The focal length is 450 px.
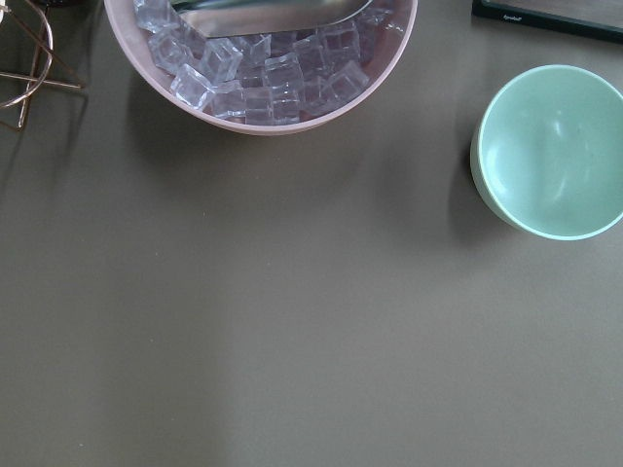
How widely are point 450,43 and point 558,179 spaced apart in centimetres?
15.0

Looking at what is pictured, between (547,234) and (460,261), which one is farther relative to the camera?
(460,261)

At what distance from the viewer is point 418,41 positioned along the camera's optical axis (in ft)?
1.284

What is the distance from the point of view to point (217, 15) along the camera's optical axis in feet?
0.991

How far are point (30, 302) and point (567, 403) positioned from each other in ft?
1.472

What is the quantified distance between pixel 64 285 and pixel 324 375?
0.715 feet

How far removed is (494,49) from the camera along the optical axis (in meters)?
0.398

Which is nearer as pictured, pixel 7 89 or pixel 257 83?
pixel 257 83

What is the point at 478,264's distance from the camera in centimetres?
38.5

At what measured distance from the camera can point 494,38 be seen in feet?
1.307

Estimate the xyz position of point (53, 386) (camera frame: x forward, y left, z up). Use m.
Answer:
(0.348, 0.201, -0.120)

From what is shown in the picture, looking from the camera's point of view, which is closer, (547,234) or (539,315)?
(547,234)

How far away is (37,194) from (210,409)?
218mm

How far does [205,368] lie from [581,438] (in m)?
0.324

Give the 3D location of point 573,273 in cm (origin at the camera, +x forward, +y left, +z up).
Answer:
(39.2, -22.8, -3.6)

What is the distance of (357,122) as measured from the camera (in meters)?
0.382

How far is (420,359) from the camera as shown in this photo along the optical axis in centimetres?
37.5

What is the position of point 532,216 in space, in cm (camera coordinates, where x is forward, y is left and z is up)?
(37.8, -18.5, 1.3)

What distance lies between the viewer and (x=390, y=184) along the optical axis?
1.252ft

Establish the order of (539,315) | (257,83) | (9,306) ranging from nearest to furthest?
1. (257,83)
2. (9,306)
3. (539,315)

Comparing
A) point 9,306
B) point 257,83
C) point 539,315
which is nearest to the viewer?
point 257,83

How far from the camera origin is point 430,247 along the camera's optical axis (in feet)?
1.252

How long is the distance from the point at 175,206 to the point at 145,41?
0.407 feet
